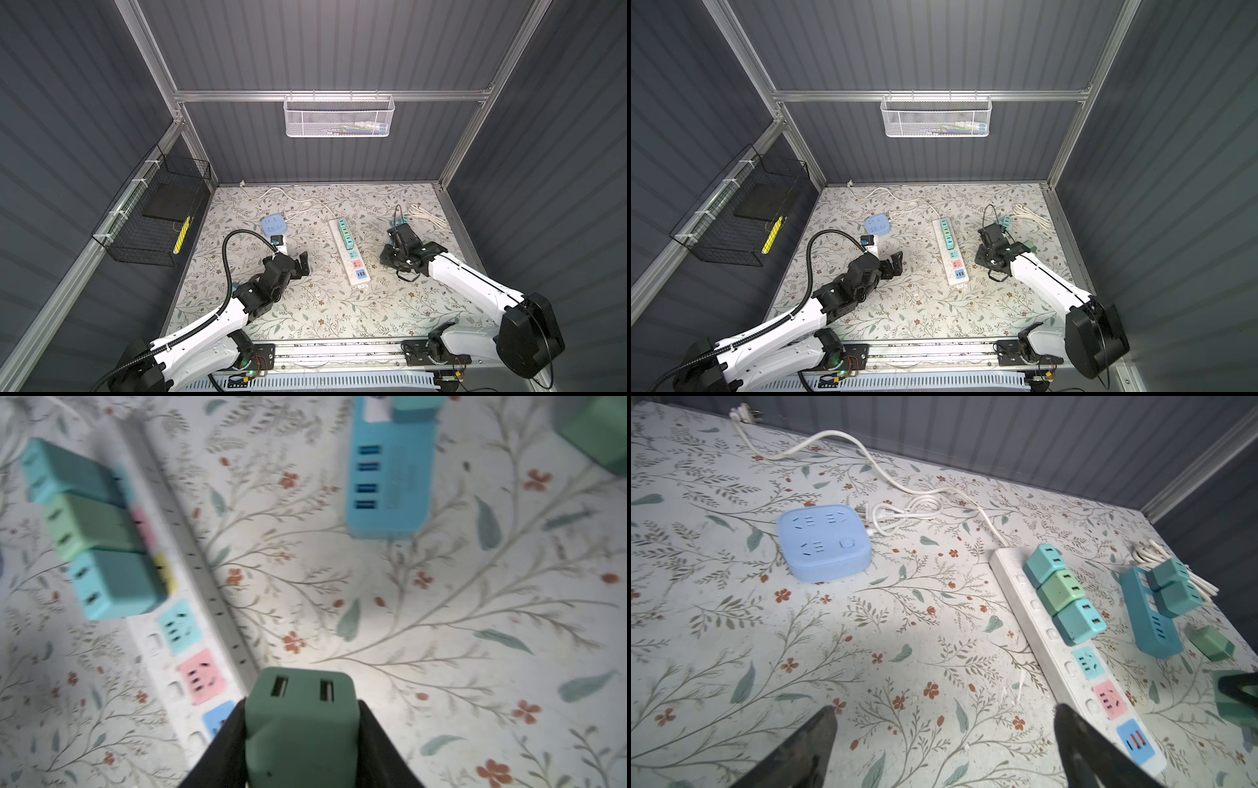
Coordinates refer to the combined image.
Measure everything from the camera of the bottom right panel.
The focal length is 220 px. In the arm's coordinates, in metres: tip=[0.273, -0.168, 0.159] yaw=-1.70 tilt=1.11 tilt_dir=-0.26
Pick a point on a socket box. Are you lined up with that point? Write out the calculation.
Socket box: pixel (824, 542)
Spot straight below the gripper: (904, 743)
Error right in the picture ≈ -0.120 m
Error up in the picture ≈ 0.192 m
Picture right, in the arm's axes = (cos(yaw), sin(yaw)) = (cos(-1.70), sin(-1.70)) = (-0.129, -0.992)
Picture up, in the arm's axes = (-sin(yaw), cos(yaw)) = (0.992, -0.129)
Move = error right * picture right + error up * picture up = -0.120 * (-0.129, -0.992) + 0.192 * (0.992, -0.129) = (0.206, 0.094) m
Goal = tip + move = (0.273, -0.168) + (0.206, 0.094) = (0.479, -0.074) m
Length of the move = sqrt(0.206^2 + 0.094^2) = 0.226 m
Lined up (within 0.02 m)? 0.226 >= 0.02, so no
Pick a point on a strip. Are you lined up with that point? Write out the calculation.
Strip: pixel (1047, 633)
Spot straight below the gripper: (904, 743)
Error right in the picture ≈ 0.170 m
Error up in the picture ≈ 0.111 m
Picture right, in the arm's axes = (cos(yaw), sin(yaw)) = (cos(-1.70), sin(-1.70)) = (-0.129, -0.992)
Picture up, in the arm's axes = (-sin(yaw), cos(yaw)) = (0.992, -0.129)
Move = error right * picture right + error up * picture up = 0.170 * (-0.129, -0.992) + 0.111 * (0.992, -0.129) = (0.088, -0.183) m
Goal = tip + move = (0.273, -0.168) + (0.088, -0.183) = (0.361, -0.351) m
Length of the move = sqrt(0.088^2 + (-0.183)^2) = 0.203 m
Lined up (within 0.02 m)? 0.203 >= 0.02, so no
